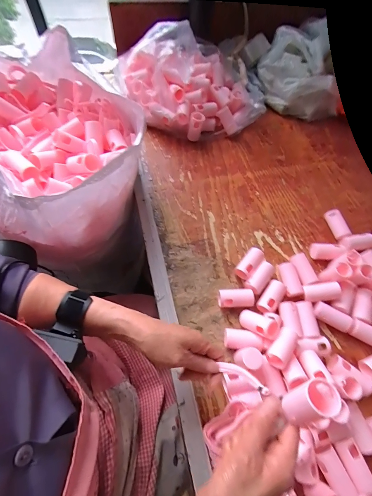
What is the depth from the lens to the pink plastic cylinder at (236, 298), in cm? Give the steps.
Edges: (218, 298), (254, 298)
Real size parallel to the image plane: about 6.7 cm
Size in pixels = 254 - 218 = 36 px
Focal length: about 250 px
Depth = focal length * real size / size in pixels = 250 * 6.7 / 36 = 46.5 cm
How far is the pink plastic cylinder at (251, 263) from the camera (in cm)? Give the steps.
Edges: (260, 250), (237, 276)
Real size parallel to the image plane: about 6.9 cm
Size in pixels = sqrt((260 - 237)^2 + (276 - 250)^2) = 35 px
Depth = focal length * real size / size in pixels = 250 * 6.9 / 35 = 49.3 cm
